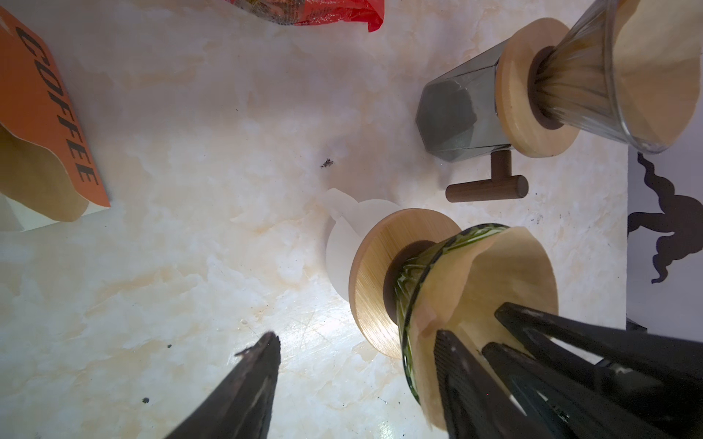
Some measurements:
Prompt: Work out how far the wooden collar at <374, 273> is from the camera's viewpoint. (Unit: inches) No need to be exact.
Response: 6

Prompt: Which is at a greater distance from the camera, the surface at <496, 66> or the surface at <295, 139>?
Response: surface at <295, 139>

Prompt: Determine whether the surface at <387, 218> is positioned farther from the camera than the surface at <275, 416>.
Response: no

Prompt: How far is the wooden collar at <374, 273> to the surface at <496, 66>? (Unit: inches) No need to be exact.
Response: 7

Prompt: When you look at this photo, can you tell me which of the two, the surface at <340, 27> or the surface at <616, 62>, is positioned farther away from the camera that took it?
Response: surface at <340, 27>

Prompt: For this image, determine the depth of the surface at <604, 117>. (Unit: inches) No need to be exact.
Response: 6

